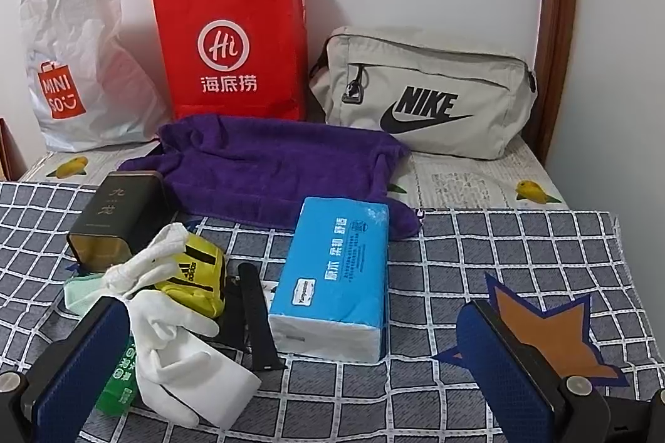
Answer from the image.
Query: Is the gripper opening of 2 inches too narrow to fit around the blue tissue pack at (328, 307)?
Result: Yes.
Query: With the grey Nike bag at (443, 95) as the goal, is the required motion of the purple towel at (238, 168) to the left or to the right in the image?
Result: Right.
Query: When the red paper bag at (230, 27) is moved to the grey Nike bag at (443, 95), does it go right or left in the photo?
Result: Right.
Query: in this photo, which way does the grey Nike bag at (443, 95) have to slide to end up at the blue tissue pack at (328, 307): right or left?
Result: Left.
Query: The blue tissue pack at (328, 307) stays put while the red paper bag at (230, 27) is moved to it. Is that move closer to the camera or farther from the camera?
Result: Closer.
